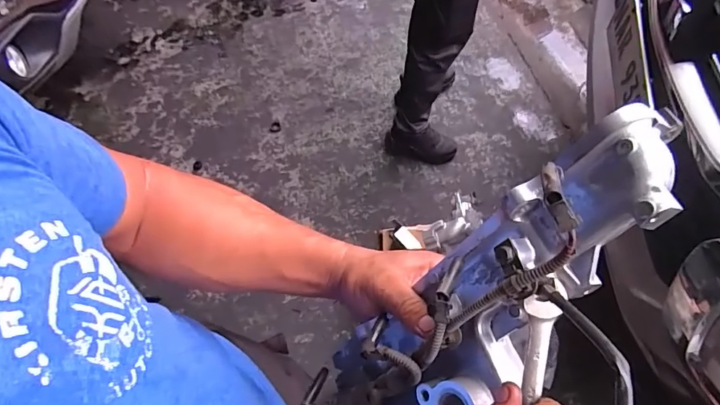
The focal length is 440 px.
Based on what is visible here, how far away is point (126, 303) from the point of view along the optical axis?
0.852ft

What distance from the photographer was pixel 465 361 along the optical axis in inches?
12.67

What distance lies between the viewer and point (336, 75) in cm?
188.0

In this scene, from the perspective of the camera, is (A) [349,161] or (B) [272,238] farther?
(A) [349,161]

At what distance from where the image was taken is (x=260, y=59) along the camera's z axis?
1915 millimetres

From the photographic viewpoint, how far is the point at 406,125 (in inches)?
61.48

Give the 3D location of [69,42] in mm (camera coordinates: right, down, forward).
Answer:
(-754, -415, 1262)

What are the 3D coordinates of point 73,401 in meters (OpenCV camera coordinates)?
(-0.130, 0.092, 0.208)

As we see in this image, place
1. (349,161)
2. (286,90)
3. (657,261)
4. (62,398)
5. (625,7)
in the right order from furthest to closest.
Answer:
(286,90)
(349,161)
(625,7)
(657,261)
(62,398)

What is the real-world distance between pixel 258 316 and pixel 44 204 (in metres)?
1.193

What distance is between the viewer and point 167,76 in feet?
6.197

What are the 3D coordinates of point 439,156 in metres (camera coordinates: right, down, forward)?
(0.297, -0.163, 1.595)

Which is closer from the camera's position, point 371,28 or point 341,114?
point 341,114

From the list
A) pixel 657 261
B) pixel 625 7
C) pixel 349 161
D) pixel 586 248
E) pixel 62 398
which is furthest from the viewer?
pixel 349 161

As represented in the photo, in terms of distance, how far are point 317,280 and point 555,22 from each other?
2097mm

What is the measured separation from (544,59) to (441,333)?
1.857 metres

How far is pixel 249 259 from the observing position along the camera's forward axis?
1.303 ft

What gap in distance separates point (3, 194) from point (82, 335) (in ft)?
0.245

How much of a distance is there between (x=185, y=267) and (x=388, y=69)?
5.163 feet

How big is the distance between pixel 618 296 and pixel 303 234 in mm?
936

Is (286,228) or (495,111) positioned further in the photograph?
(495,111)

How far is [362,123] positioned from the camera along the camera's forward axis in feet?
5.721

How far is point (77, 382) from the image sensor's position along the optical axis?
0.212 metres
